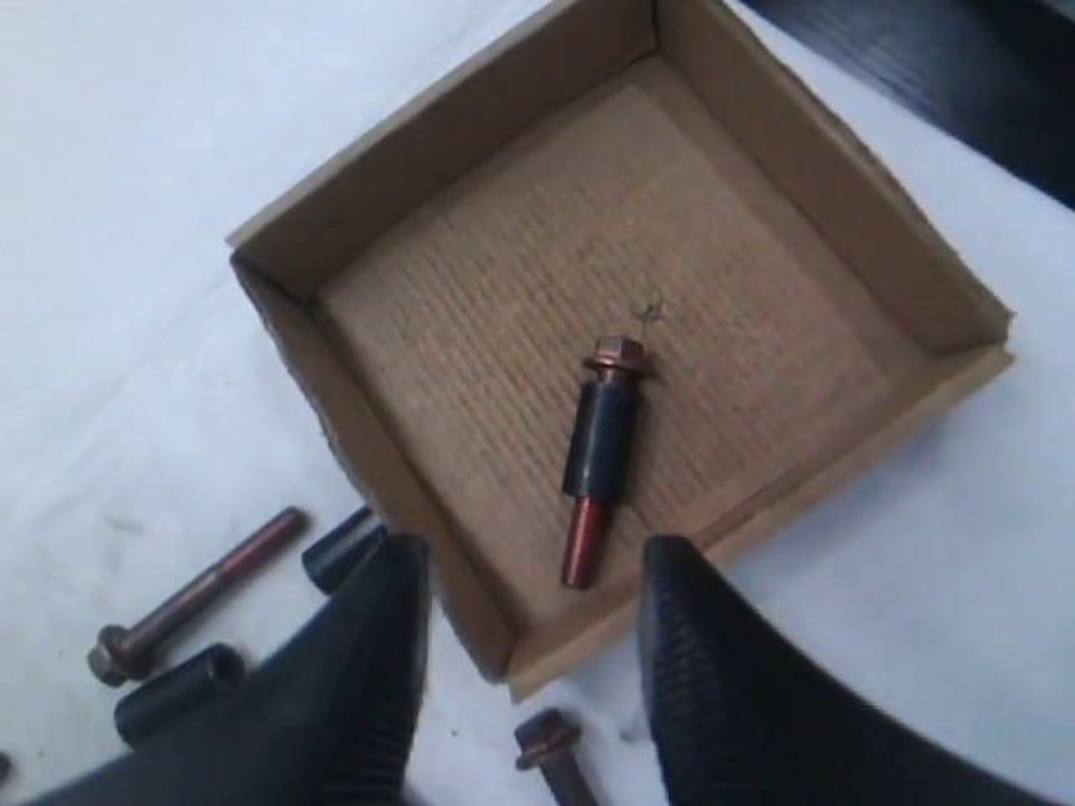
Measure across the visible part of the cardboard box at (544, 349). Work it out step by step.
Actual size ≈ 16.6 cm
Endpoints: (353, 483), (854, 133)
Size in the image = sqrt((854 - 353)^2 + (483 - 133)^2) = 611 px
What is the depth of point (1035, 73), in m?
0.262
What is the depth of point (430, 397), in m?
0.264
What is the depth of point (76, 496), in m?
0.278
